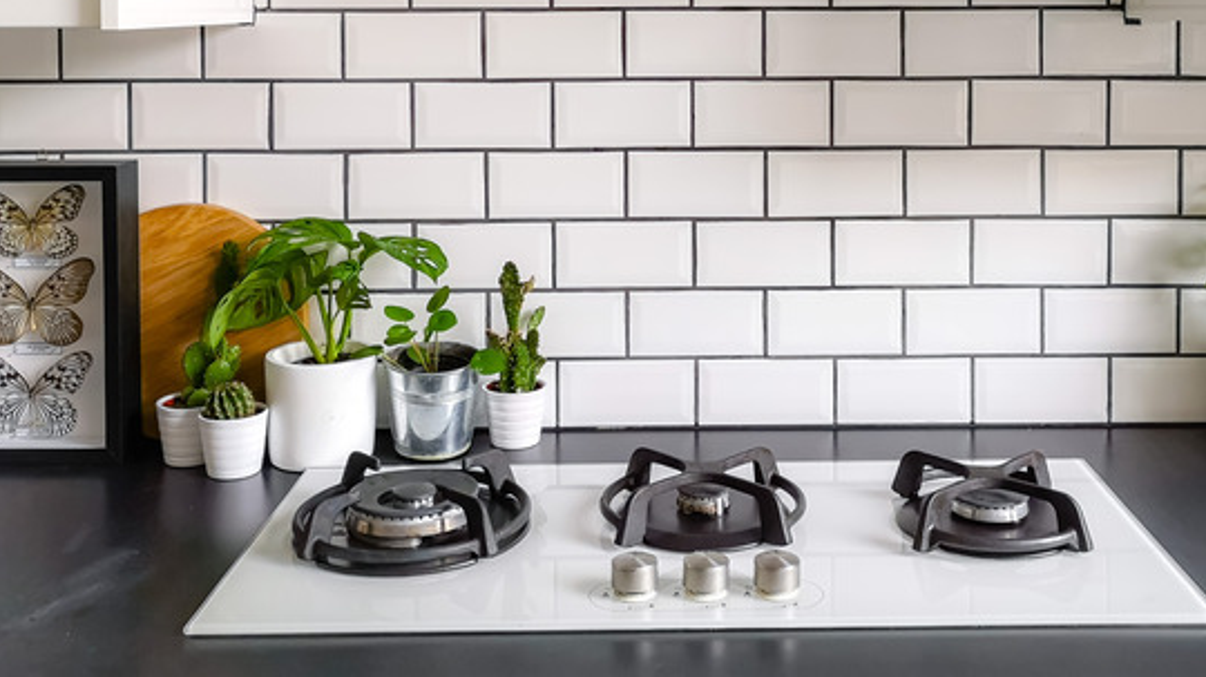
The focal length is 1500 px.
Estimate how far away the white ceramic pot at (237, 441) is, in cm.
166.2
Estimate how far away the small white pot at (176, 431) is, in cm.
170.5
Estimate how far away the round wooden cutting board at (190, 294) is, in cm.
180.3
